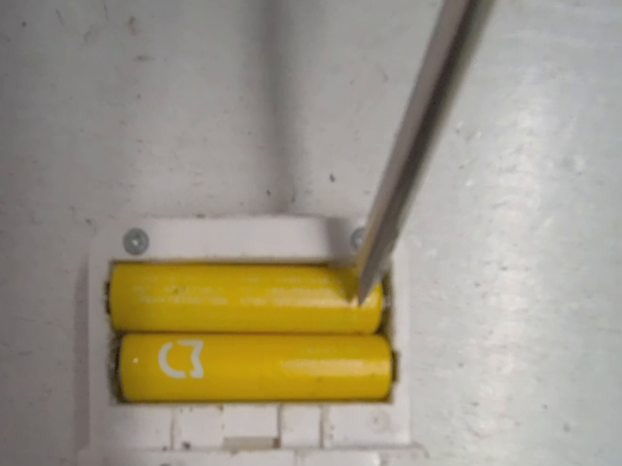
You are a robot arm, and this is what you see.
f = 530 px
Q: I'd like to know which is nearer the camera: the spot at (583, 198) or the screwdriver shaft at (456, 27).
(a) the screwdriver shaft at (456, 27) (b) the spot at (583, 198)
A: a
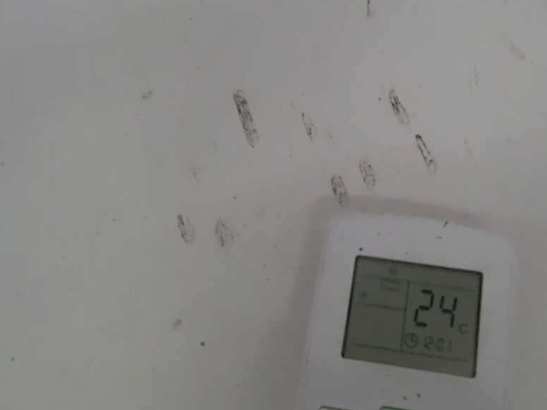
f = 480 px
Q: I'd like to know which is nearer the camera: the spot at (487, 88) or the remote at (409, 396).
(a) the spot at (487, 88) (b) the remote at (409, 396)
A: b
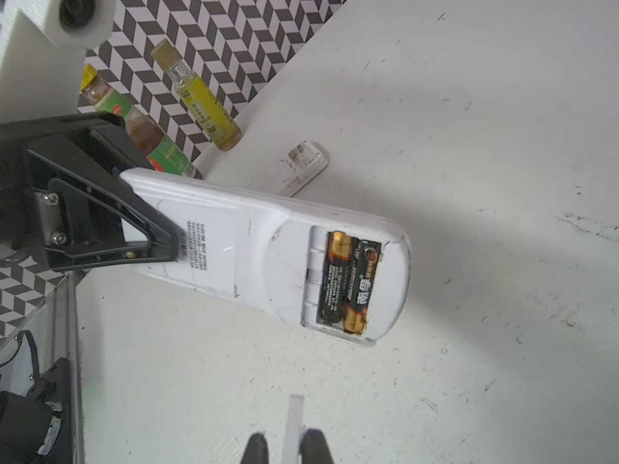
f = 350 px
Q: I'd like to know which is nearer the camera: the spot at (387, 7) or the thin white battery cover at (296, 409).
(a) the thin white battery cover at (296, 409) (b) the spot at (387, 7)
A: a
